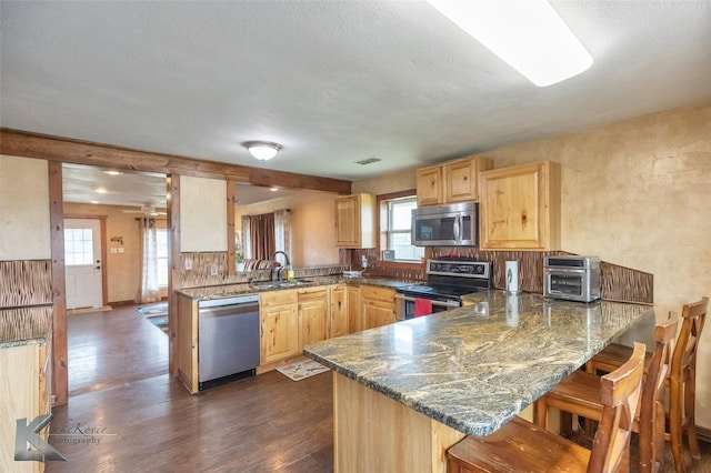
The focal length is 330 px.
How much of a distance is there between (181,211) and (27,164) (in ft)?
4.01

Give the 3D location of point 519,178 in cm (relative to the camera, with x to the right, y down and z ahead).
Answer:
(144, -51, 291)

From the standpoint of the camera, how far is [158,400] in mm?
2973

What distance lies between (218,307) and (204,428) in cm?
106

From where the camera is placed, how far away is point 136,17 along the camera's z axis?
4.37 feet

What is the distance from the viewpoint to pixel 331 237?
5742mm

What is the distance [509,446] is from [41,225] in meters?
3.70

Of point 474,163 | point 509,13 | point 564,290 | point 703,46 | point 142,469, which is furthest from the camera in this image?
point 474,163

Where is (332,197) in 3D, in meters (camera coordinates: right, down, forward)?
(-0.39, -0.68, 5.73)

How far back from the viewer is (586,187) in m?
2.78

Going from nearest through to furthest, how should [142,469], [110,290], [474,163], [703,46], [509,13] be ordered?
1. [509,13]
2. [703,46]
3. [142,469]
4. [474,163]
5. [110,290]

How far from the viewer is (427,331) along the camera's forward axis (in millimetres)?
1832

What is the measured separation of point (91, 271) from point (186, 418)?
612 cm

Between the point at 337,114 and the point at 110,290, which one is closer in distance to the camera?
the point at 337,114

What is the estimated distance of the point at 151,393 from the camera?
310 cm

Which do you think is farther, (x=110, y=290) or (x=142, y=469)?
(x=110, y=290)

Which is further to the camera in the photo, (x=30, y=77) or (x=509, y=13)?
(x=30, y=77)

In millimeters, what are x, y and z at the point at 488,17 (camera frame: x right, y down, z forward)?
(476, -786, 1184)

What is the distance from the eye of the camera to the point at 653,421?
5.09ft

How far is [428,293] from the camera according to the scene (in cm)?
329

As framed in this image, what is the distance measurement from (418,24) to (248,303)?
9.61ft

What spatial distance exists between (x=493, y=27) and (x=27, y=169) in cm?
360

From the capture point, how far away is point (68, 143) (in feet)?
9.50
